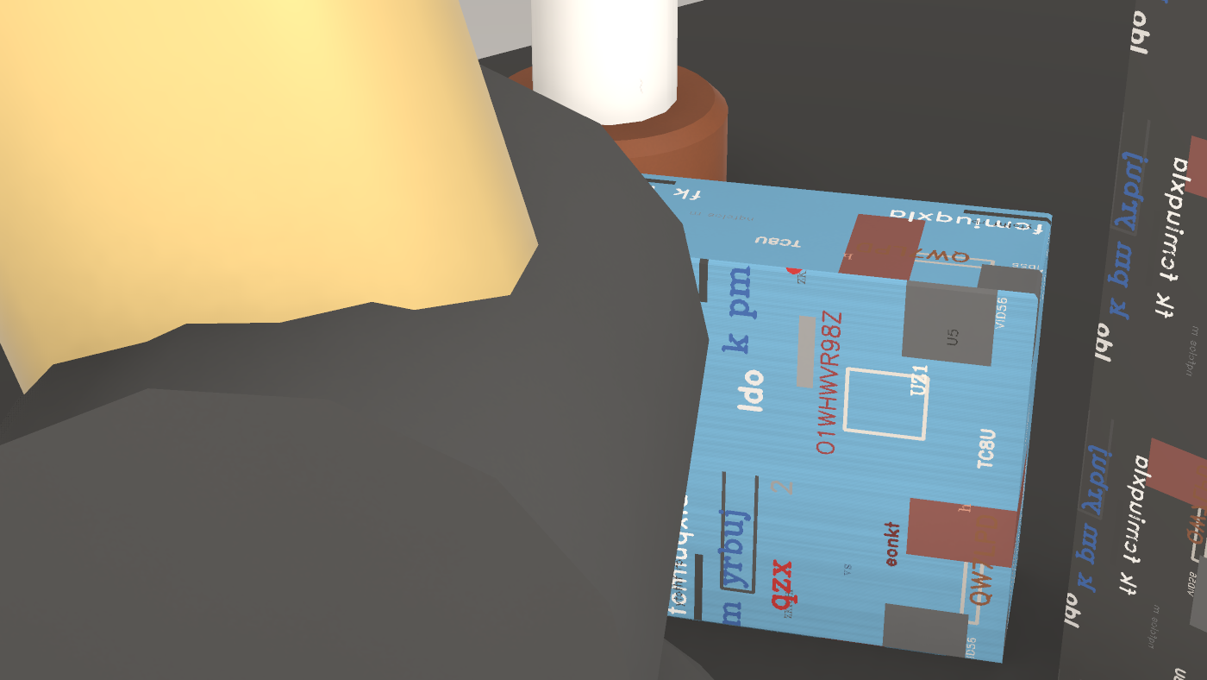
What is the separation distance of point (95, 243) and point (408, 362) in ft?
0.148

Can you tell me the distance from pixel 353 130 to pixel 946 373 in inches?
7.20

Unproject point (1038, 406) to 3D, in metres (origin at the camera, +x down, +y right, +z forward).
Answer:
(0.017, 0.113, 0.573)

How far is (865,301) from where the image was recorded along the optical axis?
443mm

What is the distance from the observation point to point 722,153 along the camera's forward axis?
26.07 inches

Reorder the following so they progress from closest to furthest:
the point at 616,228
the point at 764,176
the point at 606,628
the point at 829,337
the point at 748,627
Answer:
the point at 606,628 → the point at 616,228 → the point at 829,337 → the point at 748,627 → the point at 764,176

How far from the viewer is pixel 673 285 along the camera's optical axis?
379mm

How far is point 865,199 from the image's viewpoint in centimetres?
47.2

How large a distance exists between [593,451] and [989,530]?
0.554ft

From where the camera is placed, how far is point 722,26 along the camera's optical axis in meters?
0.814

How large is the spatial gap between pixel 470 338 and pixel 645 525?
0.130 feet

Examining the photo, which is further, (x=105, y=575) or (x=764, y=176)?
(x=764, y=176)

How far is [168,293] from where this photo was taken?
0.301 m

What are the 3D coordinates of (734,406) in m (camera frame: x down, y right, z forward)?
(0.014, 0.028, 0.462)

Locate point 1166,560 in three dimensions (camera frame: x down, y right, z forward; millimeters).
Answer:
(43, 110, 430)

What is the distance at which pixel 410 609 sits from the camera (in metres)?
0.300

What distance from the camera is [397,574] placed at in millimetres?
297

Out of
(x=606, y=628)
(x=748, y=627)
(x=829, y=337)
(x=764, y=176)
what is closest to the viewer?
(x=606, y=628)

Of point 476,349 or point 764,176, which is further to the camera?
point 764,176

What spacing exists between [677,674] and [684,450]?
0.228 ft

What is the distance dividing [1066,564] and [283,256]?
0.266 m

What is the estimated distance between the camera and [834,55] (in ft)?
2.586

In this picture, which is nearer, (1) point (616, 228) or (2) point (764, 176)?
(1) point (616, 228)
